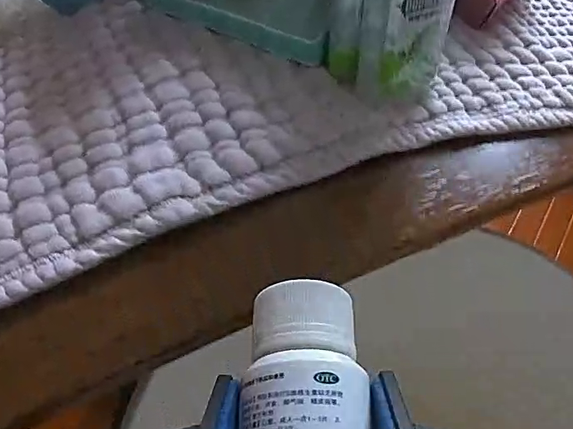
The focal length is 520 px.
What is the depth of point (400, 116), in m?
0.169
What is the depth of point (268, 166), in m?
0.153
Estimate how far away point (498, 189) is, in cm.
16.4
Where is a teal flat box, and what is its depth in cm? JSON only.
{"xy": [235, 7], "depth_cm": 17.3}
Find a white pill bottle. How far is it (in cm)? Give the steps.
Location: (302, 411)
Endpoints: (239, 401), (369, 401)
Apparent size = 369 − 239 = 130 px
Actual size ≈ 2.7 cm
Depth = focal length × actual size / apparent size = 520 × 2.7 / 130 = 10.8 cm
